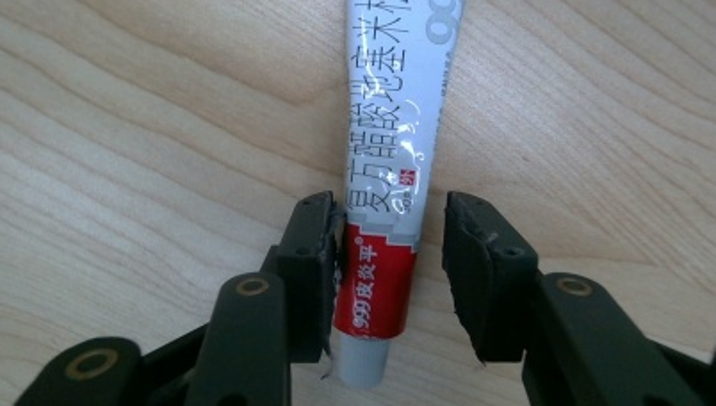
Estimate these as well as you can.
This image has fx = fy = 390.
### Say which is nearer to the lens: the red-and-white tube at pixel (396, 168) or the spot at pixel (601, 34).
The red-and-white tube at pixel (396, 168).

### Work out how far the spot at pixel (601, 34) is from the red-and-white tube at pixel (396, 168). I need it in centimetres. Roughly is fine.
7cm.

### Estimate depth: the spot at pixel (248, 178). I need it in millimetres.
109mm.

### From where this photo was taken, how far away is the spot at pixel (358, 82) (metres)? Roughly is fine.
0.08m.

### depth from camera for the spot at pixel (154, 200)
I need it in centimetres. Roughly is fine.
11cm.

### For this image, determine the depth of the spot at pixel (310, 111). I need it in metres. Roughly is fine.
0.10m.

